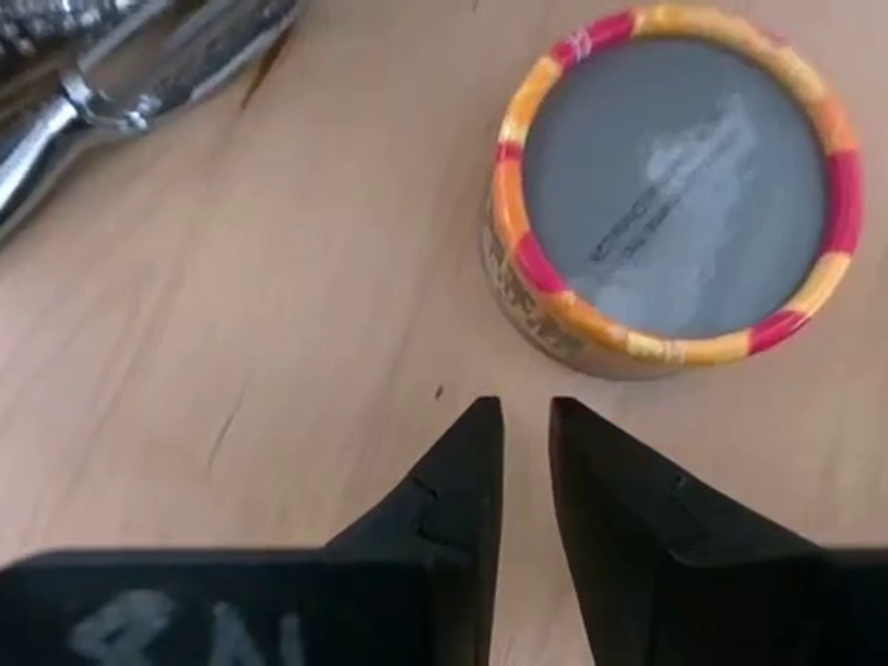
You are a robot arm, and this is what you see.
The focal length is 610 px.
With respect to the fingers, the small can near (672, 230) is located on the right.
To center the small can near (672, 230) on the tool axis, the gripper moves 0.023 m to the right and 0.036 m up.
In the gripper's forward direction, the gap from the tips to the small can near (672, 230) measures 0.006 m.
